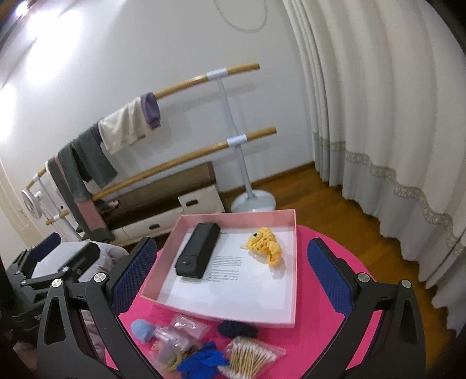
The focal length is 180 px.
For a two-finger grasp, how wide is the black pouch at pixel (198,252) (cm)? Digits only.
6.2
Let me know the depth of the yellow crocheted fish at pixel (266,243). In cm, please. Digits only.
32.9
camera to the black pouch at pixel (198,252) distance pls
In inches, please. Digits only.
14.0
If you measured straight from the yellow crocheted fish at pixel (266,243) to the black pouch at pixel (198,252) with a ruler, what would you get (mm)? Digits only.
143
